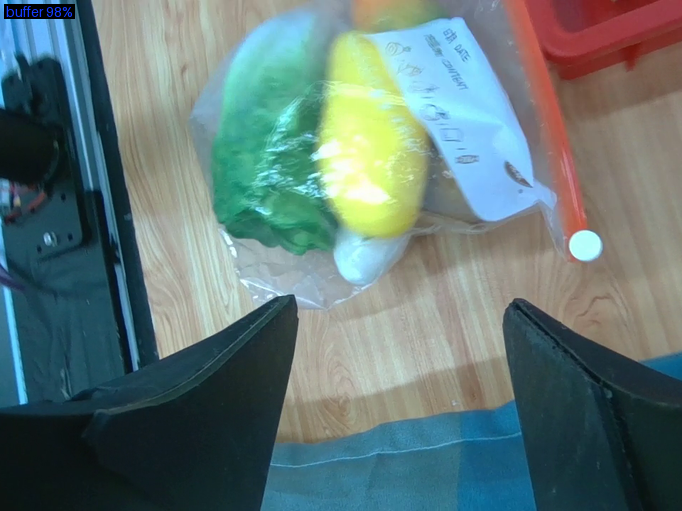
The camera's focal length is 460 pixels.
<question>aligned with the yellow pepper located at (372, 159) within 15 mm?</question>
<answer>nope</answer>
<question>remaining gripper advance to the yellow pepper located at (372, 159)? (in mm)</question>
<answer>116 mm</answer>
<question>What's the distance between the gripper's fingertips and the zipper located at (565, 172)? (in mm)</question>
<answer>136 mm</answer>
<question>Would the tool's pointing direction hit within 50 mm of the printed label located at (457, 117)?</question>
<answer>yep</answer>
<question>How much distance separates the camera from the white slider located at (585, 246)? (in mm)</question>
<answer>223 mm</answer>
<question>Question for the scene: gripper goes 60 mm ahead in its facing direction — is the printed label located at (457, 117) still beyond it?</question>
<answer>yep</answer>
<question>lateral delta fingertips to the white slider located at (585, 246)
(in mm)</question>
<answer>right by 91 mm</answer>
